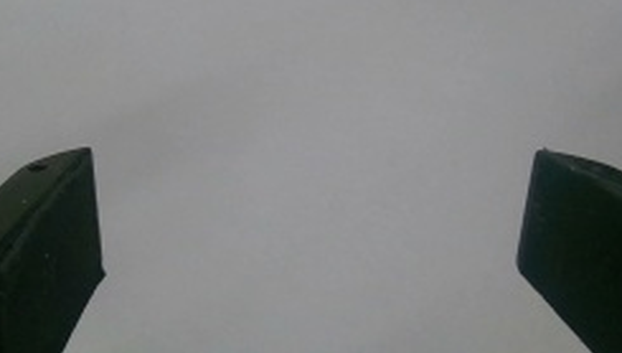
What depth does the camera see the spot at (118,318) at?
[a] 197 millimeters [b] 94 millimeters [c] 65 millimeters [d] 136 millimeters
[a] 197 millimeters

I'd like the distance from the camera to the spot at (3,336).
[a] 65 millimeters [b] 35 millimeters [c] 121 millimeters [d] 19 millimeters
[a] 65 millimeters

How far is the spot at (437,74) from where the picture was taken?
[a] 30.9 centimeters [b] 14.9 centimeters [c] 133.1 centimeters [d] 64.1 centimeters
[a] 30.9 centimeters

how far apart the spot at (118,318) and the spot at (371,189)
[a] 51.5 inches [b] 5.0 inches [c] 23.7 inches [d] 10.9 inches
[b] 5.0 inches

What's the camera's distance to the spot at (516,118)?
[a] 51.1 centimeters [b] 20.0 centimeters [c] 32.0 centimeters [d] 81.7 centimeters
[c] 32.0 centimeters

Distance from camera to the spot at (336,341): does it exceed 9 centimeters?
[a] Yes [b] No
[a] Yes

